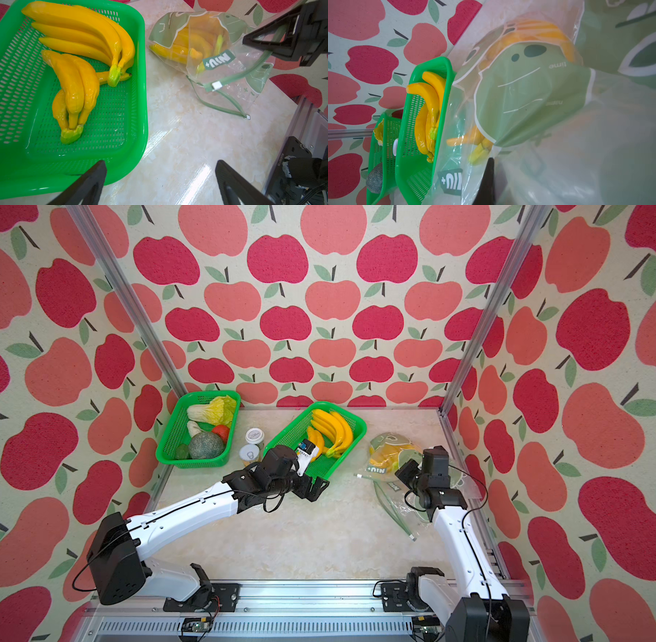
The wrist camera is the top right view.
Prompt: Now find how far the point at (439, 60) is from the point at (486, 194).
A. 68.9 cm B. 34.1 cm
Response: B.

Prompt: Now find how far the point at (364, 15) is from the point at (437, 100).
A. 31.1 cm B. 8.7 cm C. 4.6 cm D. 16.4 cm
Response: A.

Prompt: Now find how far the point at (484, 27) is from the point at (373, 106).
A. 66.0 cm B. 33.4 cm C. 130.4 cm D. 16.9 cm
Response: A.

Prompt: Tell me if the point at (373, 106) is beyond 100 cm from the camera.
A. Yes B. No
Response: B.

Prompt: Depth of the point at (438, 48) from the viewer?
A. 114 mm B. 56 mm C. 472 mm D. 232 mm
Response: C.

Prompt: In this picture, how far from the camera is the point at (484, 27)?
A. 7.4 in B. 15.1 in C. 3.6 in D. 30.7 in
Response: B.

